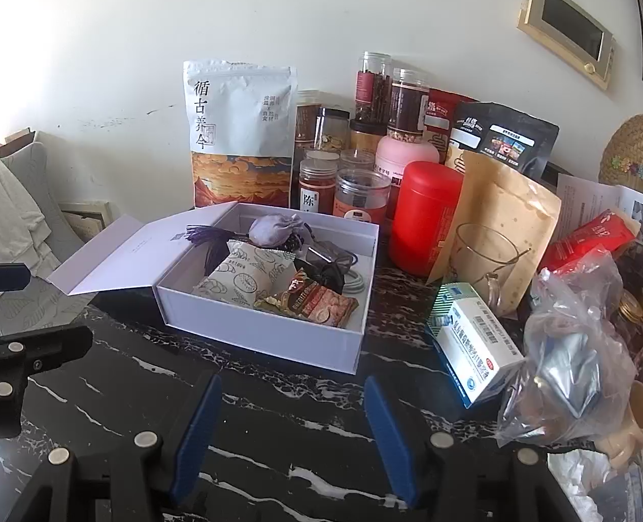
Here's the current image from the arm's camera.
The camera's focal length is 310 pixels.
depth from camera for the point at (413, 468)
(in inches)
2.5 inches
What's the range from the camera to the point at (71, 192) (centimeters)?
82.6 centimeters
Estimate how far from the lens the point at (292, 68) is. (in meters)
0.373 meters
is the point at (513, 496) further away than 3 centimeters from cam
yes
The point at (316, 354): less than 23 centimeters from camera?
no
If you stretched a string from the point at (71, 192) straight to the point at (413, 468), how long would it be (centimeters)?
122.0 centimeters
